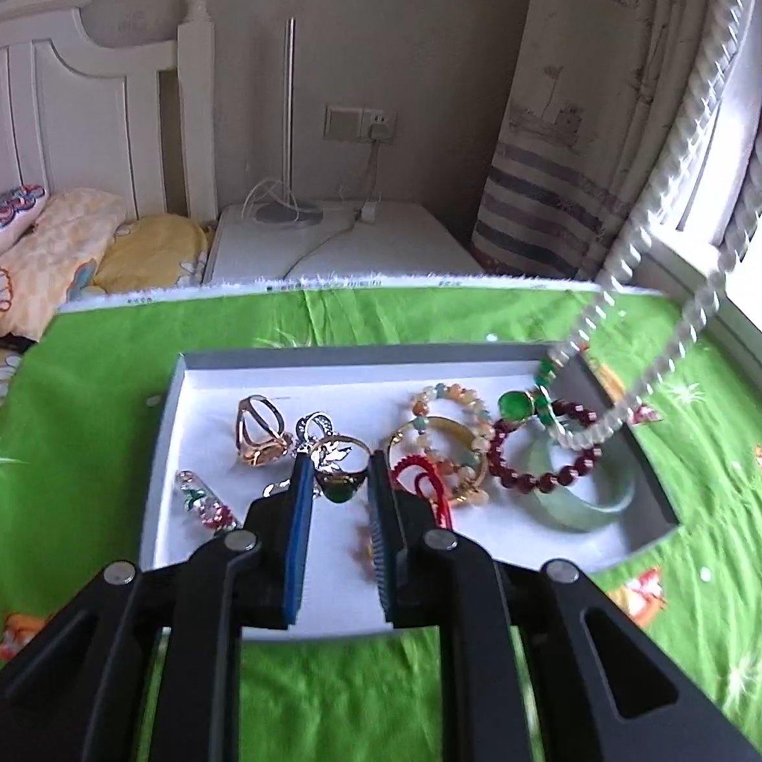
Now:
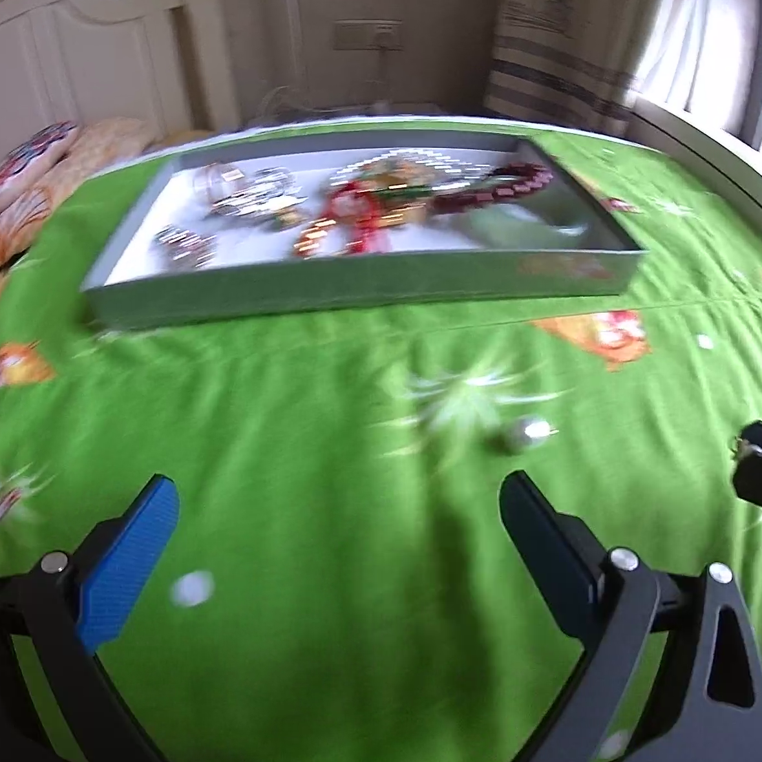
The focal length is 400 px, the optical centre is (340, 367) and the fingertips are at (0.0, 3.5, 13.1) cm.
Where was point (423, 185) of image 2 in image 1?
[486, 450]
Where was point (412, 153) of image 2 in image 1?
[463, 386]
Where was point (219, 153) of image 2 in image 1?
[242, 356]
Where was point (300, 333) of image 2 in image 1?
[385, 662]
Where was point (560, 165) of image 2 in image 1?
[600, 379]
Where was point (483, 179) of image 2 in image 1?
[543, 432]
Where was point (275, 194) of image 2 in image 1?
[325, 456]
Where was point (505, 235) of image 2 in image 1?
[564, 515]
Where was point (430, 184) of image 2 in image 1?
[491, 445]
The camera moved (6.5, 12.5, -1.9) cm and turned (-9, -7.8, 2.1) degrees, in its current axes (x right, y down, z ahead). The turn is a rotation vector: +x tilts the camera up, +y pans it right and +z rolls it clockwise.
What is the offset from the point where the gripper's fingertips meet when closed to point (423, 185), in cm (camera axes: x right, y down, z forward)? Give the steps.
In image 1: (486, 450)
Lens distortion: too large to triangulate
Estimated depth ≈ 22.6 cm
Right of the camera ≈ 5.2 cm
Down from the camera ≈ -11.3 cm
From the fingertips = (right, down, depth) - fingertips = (5.2, -11.3, 22.6) - (0.0, 3.5, 13.1) = (5.2, -14.8, 9.5) cm
Would closing now pinch that exact spot? no
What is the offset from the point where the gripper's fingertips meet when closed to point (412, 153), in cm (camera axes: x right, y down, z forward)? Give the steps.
In image 1: (463, 386)
Lens distortion: too large to triangulate
Estimated depth ≈ 28.1 cm
Right of the camera ≈ 5.7 cm
Down from the camera ≈ -17.0 cm
From the fingertips = (right, down, depth) - fingertips = (5.7, -17.0, 28.1) - (0.0, 3.5, 13.1) = (5.7, -20.5, 15.0) cm
Would closing now pinch that exact spot? no
